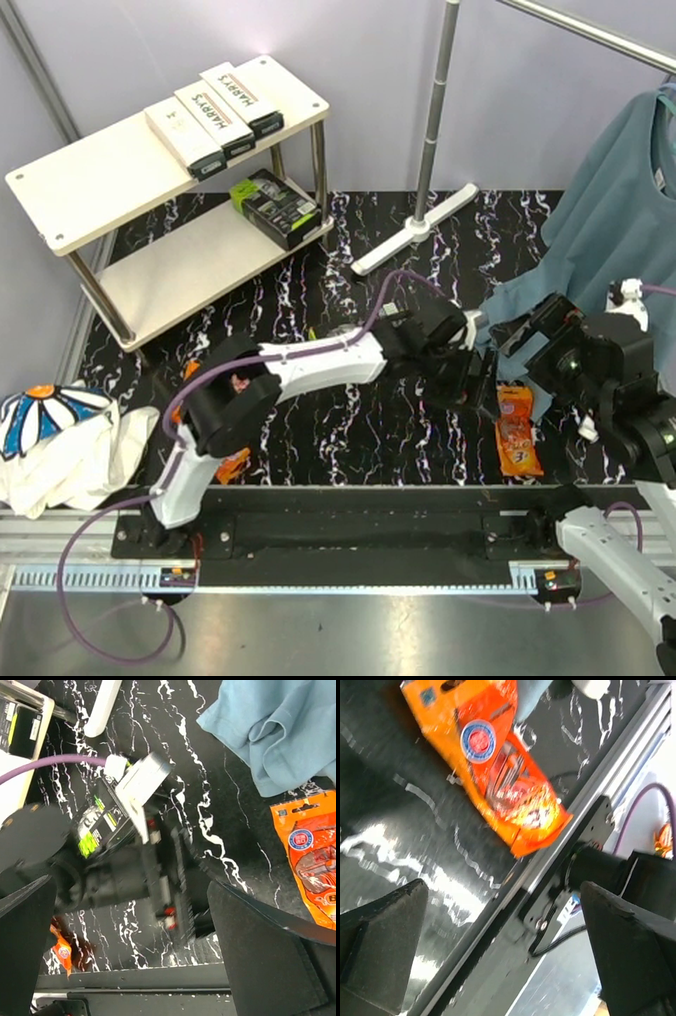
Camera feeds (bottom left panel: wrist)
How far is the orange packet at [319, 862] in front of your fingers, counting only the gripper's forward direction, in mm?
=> 101
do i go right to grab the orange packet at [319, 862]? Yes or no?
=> Yes
